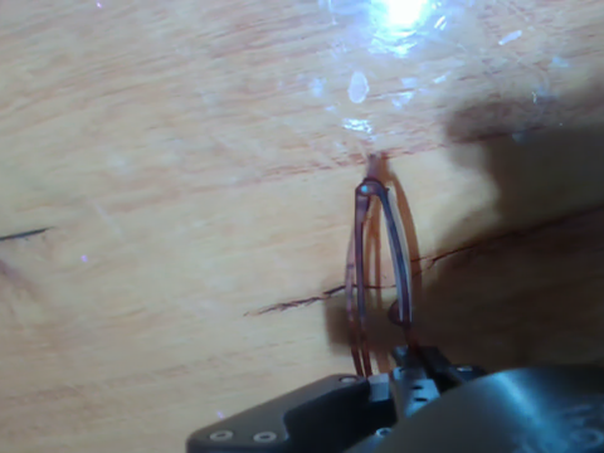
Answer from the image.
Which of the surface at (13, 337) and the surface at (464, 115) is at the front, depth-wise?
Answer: the surface at (464, 115)
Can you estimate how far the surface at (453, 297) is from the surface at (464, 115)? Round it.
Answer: ~8 cm
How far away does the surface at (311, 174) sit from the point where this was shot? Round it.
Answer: ~24 cm
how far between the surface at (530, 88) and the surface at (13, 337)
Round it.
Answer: ~27 cm
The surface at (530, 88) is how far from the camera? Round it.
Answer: ~21 cm
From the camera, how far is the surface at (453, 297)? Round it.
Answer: ~24 cm
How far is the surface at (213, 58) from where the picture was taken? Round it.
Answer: ~24 cm
